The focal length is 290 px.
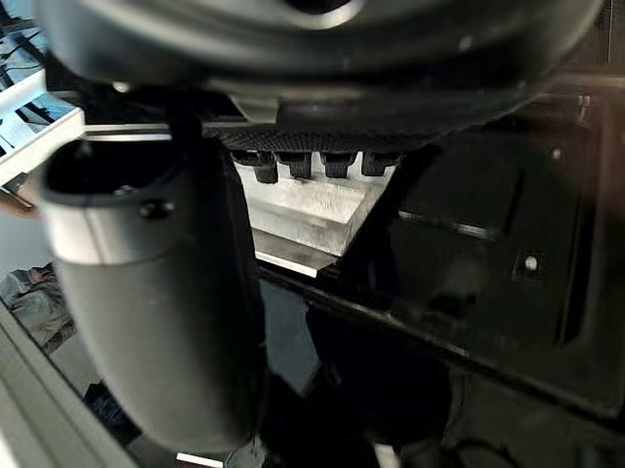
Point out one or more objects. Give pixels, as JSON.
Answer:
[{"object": "black panel", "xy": [468, 234]}, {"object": "pale metal ledge", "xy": [302, 219]}]

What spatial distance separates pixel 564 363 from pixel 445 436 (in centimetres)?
5.7

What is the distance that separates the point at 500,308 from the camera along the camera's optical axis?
0.133 metres

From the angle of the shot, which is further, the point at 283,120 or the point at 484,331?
the point at 484,331

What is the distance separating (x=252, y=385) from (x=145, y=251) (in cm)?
4.3

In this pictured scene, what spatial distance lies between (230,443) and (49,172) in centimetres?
6.9

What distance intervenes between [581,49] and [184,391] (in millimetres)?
254

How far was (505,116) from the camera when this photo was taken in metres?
0.176

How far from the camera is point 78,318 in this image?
0.164 feet

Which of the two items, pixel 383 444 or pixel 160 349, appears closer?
pixel 160 349

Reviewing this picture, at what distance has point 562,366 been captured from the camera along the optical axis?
0.386 ft

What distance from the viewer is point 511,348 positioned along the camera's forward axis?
0.125 meters

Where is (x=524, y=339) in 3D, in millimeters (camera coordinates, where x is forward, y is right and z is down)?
(125, 88, 43)

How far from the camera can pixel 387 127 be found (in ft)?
0.208

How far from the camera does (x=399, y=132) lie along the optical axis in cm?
6.6

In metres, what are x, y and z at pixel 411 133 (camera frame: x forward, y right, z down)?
(0.066, 0.021, -0.023)

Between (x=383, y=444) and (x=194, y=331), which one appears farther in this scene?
(x=383, y=444)

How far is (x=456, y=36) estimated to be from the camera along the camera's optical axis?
41 mm
